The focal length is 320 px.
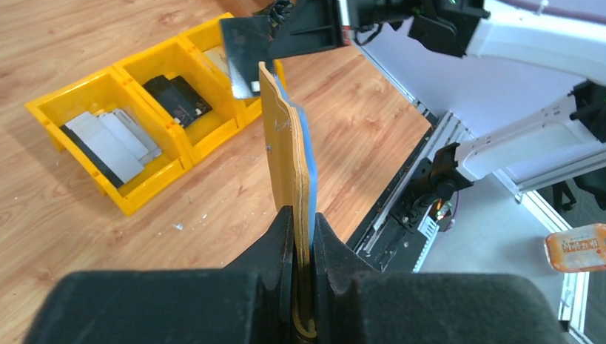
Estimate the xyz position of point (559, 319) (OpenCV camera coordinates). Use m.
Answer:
(0.616, 0.355, 0.745)

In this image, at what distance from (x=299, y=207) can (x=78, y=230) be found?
452mm

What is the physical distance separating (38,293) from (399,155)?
2.227 ft

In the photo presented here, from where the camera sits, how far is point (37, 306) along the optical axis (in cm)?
38.9

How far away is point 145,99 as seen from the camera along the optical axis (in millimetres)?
463

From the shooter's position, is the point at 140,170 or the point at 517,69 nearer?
the point at 140,170

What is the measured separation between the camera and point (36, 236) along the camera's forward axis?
1.362 feet

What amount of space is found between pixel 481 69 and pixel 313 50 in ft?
1.954

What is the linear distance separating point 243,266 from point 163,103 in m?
0.523

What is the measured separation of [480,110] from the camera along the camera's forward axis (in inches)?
33.02

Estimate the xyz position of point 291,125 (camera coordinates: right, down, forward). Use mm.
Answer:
(-5, -18, 128)

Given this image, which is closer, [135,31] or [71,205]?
[71,205]

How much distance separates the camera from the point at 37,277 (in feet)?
1.311

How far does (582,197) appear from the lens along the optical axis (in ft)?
8.221

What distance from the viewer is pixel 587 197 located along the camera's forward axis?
2541 mm

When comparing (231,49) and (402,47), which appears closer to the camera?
(231,49)

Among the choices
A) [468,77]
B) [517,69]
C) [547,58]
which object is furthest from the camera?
[468,77]

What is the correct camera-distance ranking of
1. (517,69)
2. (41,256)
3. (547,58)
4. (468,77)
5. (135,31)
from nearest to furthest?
(547,58), (41,256), (135,31), (517,69), (468,77)

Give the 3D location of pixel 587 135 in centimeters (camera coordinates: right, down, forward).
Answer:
(39.1, -5.0, 42.9)

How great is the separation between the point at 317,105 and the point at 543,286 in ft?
2.332

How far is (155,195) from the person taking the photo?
46.9cm

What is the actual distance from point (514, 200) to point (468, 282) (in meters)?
0.999

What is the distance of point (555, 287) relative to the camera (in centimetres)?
78.5
